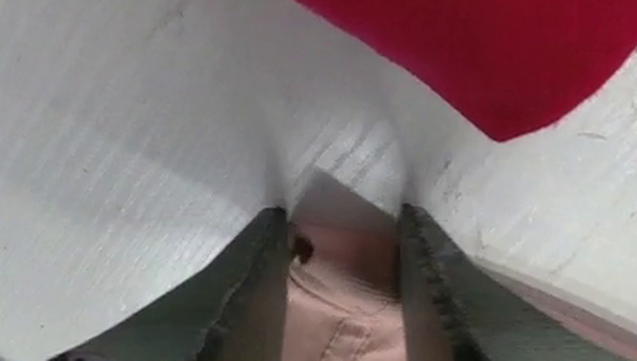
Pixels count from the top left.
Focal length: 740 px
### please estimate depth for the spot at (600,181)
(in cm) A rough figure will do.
Approximately 15 centimetres

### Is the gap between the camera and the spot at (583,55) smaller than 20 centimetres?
Yes

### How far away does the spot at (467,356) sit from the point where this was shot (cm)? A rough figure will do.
Approximately 7 centimetres

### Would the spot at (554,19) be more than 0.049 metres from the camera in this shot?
Yes

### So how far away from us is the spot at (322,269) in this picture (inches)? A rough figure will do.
Approximately 6 inches

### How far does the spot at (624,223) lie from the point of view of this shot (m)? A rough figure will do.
Approximately 0.15 metres

